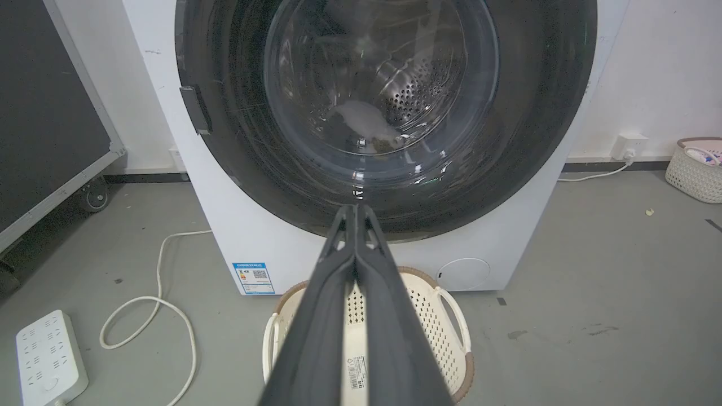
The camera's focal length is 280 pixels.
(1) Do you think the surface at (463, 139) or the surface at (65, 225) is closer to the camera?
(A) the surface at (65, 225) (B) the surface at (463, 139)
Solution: (B) the surface at (463, 139)
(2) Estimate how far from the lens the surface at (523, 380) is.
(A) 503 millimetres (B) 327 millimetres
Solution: (A) 503 millimetres
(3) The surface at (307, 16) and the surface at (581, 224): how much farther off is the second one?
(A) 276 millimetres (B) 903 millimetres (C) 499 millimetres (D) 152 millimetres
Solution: (C) 499 millimetres
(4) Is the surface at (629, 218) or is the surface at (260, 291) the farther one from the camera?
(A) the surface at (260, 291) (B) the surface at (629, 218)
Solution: (B) the surface at (629, 218)
